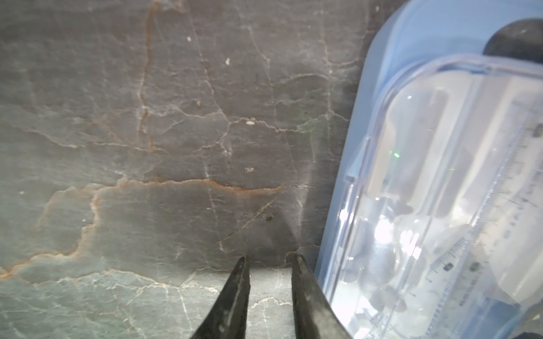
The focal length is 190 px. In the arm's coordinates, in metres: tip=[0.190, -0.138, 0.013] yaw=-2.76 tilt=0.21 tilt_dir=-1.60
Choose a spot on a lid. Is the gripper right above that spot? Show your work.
Lid: pixel (442, 154)
Spot straight below the gripper: (270, 264)
Error right in the image ≈ 0.065 m
Error up in the image ≈ 0.058 m
Image right, in the arm's axes = (cos(yaw), sin(yaw)) = (cos(-2.76), sin(-2.76)) = (-0.928, -0.372)
Image up, in the arm's axes = (-sin(yaw), cos(yaw)) = (0.372, -0.928)
Move = error right * image right + error up * image up = 0.065 * (-0.928, -0.372) + 0.058 * (0.372, -0.928) = (-0.039, -0.078) m
Target = tip + move = (0.190, -0.138) + (-0.039, -0.078) = (0.151, -0.216) m
Length of the move = sqrt((-0.039)^2 + (-0.078)^2) = 0.087 m
Lined up (within 0.02 m)? 0.087 >= 0.02, so no
